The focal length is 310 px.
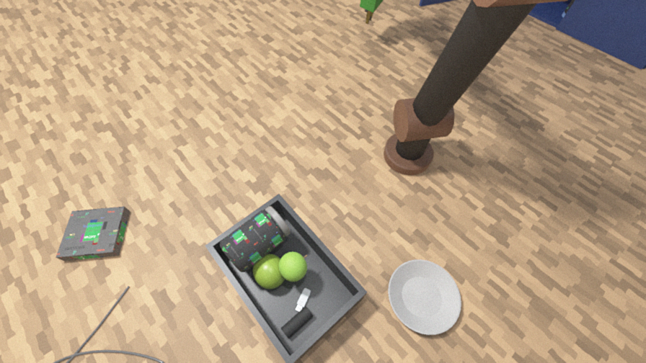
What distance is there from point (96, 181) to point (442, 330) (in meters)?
0.940

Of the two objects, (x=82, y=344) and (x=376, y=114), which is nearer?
(x=82, y=344)

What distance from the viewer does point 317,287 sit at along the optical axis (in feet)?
2.300

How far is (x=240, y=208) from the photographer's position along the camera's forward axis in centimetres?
80.6

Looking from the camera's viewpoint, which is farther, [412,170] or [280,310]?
[412,170]

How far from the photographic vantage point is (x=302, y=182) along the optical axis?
0.848m

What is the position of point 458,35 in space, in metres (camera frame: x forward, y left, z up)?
(0.497, -0.217, 0.234)

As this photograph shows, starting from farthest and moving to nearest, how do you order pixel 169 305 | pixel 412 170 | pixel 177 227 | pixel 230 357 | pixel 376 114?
pixel 376 114, pixel 412 170, pixel 177 227, pixel 169 305, pixel 230 357

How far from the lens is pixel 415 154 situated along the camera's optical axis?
823 millimetres

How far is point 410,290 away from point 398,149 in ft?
1.198

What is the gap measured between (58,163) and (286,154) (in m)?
0.640

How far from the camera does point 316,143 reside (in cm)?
91.8

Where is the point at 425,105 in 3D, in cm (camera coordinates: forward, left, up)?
(66.0, -21.7, 16.2)

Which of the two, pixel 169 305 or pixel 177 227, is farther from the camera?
pixel 177 227

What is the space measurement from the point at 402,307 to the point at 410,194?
29.1 cm

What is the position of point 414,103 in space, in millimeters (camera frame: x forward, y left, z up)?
(700, -208, 177)

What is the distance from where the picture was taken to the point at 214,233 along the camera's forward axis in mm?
769

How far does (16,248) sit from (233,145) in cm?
57.0

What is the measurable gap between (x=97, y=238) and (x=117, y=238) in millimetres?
43

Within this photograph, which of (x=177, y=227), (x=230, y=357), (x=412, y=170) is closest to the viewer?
(x=230, y=357)

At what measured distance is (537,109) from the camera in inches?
39.27

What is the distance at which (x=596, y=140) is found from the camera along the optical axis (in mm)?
935

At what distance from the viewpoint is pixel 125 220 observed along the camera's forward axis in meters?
0.776
